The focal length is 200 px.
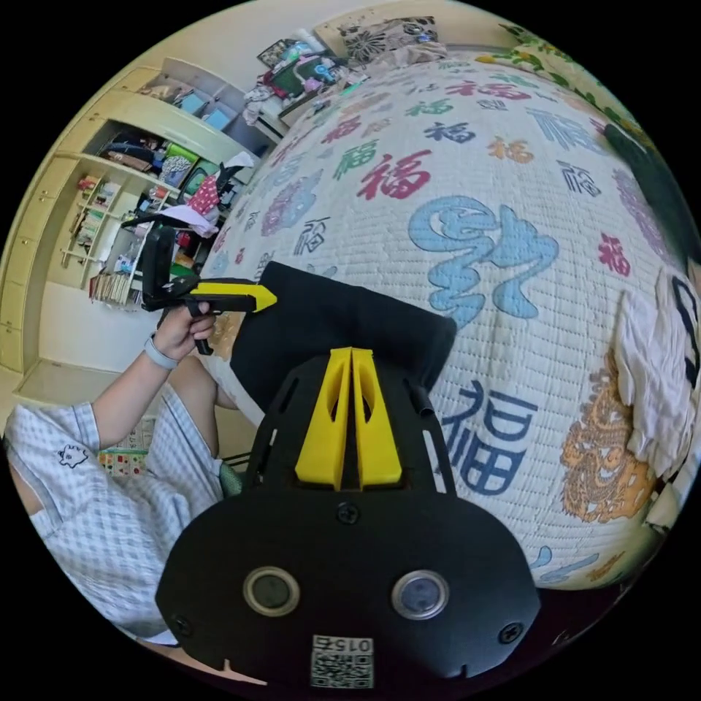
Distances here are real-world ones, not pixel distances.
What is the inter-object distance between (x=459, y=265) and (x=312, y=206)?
28.9cm

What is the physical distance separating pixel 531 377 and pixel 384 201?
25.9 cm

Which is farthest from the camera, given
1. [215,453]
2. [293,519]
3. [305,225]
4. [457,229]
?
[215,453]

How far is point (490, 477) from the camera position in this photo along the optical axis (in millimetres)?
126

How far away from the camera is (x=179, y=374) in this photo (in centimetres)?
43.7

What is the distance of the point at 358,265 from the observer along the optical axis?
0.231 meters

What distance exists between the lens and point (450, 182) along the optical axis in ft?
0.577

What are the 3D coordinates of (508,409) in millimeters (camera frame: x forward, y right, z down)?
(130, 124, 42)

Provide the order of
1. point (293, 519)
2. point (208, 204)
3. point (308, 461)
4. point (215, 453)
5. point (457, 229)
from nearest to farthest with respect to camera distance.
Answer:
1. point (293, 519)
2. point (308, 461)
3. point (457, 229)
4. point (215, 453)
5. point (208, 204)

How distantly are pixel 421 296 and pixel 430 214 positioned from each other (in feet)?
0.335

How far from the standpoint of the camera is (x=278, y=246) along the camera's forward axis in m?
0.342

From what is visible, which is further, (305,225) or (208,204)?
(208,204)

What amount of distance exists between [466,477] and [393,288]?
18.9 centimetres

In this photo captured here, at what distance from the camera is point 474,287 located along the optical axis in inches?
6.22

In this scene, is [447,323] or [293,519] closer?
[293,519]

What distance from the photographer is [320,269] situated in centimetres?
26.7

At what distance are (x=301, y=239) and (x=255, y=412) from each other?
30.0cm

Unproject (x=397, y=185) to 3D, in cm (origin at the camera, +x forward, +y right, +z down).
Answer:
(21.3, 6.2, -22.6)

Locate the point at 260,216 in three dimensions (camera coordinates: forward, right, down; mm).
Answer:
(430, -234, -359)

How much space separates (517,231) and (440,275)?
9.6 centimetres

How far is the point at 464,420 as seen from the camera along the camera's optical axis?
0.149m

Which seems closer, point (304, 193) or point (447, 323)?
point (447, 323)

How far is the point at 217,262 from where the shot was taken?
1.812ft
